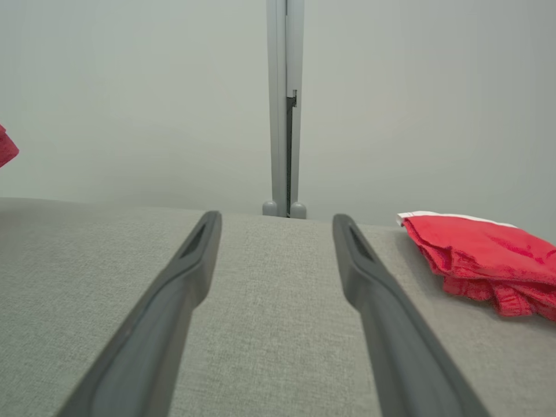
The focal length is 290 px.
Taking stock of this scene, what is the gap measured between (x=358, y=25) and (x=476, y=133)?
0.302 meters

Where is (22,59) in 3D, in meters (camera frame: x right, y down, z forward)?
(-0.610, -0.354, 0.642)

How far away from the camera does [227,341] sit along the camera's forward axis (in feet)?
0.702

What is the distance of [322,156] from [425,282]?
39.0cm

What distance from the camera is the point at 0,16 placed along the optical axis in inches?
23.67

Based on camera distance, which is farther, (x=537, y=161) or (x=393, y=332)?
(x=537, y=161)

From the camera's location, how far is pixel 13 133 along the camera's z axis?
75.2cm

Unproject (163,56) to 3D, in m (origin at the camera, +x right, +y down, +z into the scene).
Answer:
(-0.239, -0.317, 0.577)

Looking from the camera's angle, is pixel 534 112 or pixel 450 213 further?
pixel 450 213

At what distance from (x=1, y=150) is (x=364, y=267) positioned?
1.595 feet

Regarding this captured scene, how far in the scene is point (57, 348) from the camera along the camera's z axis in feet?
0.684

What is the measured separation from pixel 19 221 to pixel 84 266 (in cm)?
20.1

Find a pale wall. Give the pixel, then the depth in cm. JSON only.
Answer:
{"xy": [83, 87], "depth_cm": 64.5}

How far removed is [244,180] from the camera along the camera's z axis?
0.677 m

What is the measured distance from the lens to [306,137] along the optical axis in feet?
1.967

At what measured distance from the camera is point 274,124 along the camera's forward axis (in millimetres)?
601

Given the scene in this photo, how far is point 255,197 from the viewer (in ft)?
2.274

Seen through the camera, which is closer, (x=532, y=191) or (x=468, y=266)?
(x=468, y=266)

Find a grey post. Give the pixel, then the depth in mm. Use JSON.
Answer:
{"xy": [281, 116], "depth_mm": 592}
